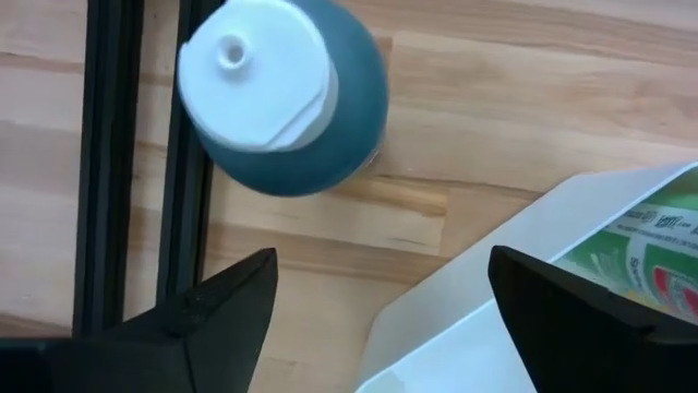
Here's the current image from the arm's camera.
Say someone nudges the black frame rail near x=110, y=164 straight away from the middle of the picture. Would it slide left or right? Left.
If the white cap near x=286, y=96 were in the middle of the frame, which direction, right or left, would the camera turn to put the black frame rail near x=110, y=164 there instead? Left.
